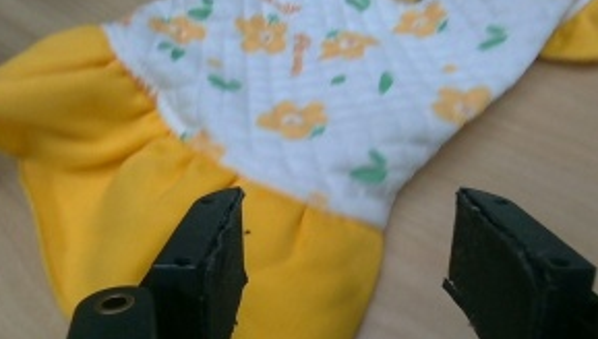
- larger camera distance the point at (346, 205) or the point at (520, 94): the point at (520, 94)
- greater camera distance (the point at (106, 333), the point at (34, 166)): the point at (34, 166)
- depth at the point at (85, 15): 29.1cm
